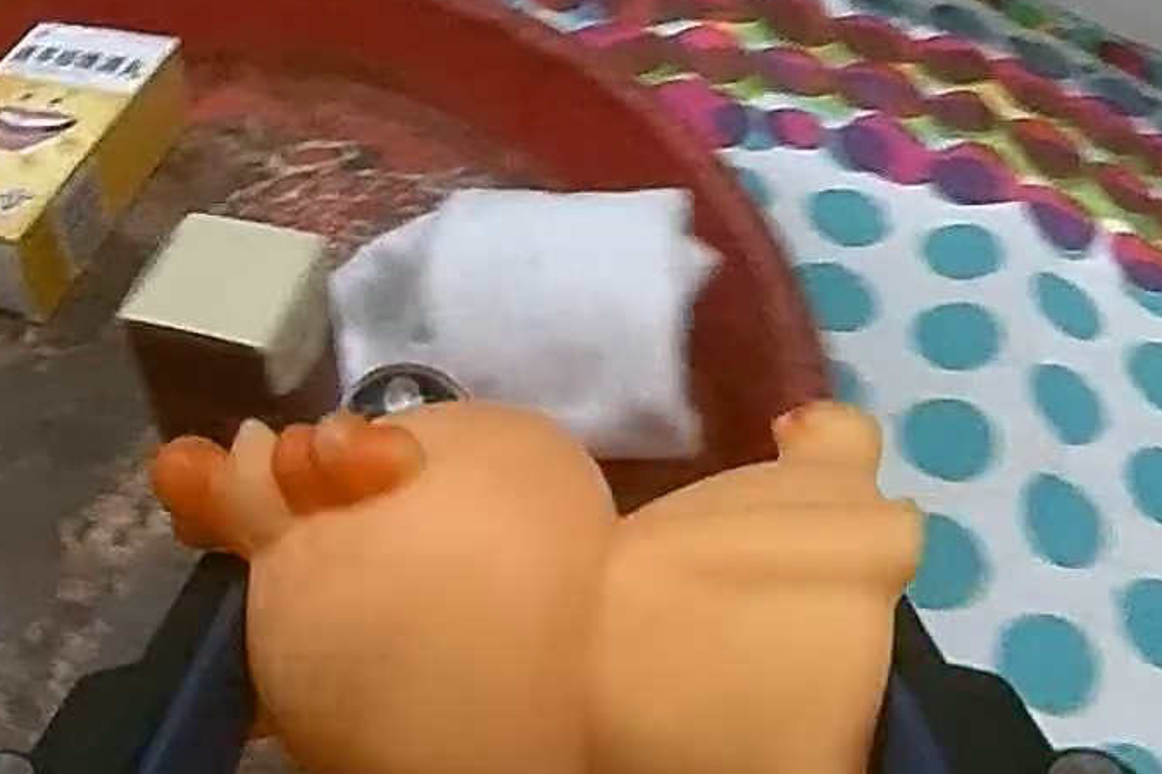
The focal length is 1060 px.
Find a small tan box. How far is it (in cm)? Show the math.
Pixel: (228, 300)
Edges: (119, 323), (329, 332)
Span in the image = sqrt((329 - 119)**2 + (332 - 323)**2) = 210 px
True span ~ 3.6 cm
Distance = focal length * true span / span in the image = 1060 * 3.6 / 210 = 18.2 cm
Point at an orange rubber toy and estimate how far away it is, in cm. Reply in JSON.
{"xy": [576, 643], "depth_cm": 9.7}
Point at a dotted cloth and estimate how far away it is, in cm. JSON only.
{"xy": [1073, 335], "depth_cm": 26.0}
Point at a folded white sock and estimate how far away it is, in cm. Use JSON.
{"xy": [542, 300], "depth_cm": 19.7}
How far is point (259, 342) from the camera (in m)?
0.164
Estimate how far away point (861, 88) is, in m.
0.337
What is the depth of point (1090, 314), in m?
0.267
